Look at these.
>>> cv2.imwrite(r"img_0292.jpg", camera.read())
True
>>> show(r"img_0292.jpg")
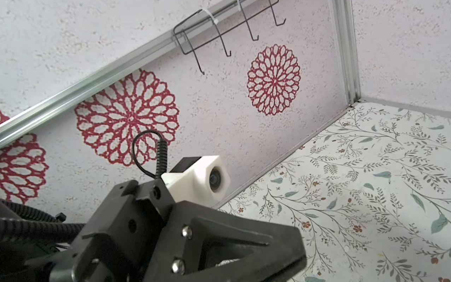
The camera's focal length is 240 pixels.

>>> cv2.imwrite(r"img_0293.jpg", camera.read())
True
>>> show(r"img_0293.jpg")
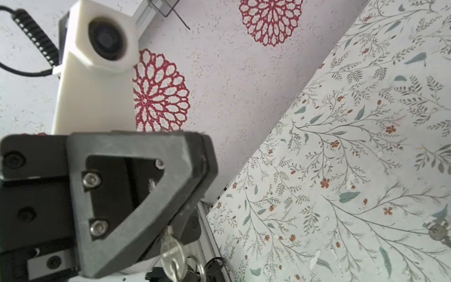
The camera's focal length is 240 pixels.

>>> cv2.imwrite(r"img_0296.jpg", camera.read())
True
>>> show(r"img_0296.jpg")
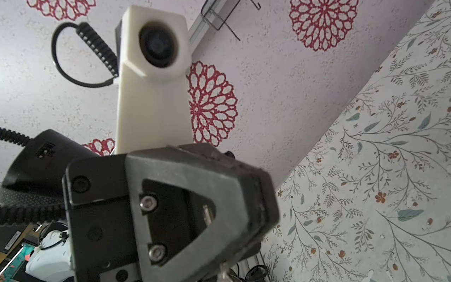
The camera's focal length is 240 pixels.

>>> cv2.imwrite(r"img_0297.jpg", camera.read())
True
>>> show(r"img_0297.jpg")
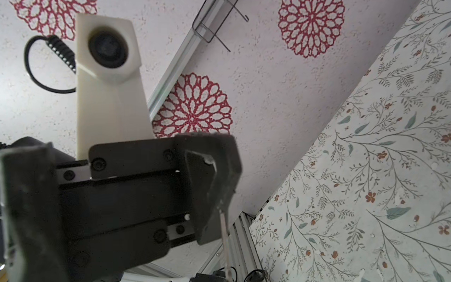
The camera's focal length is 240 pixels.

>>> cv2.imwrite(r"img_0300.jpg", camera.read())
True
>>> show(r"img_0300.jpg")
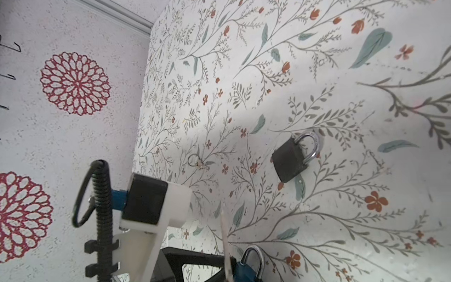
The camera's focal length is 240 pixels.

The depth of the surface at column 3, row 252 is 584 mm.
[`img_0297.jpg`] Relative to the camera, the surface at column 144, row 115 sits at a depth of 167 mm.
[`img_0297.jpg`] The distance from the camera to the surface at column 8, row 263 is 89 mm.
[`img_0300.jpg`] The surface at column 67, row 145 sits 692 mm from the camera.
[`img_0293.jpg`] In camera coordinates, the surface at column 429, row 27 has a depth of 418 mm.
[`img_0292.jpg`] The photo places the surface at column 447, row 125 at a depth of 491 mm.
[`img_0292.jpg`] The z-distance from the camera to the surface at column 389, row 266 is 330 mm.
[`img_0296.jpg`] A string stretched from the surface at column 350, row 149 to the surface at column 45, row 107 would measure 666 mm.
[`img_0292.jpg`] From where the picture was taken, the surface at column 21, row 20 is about 429 mm away.
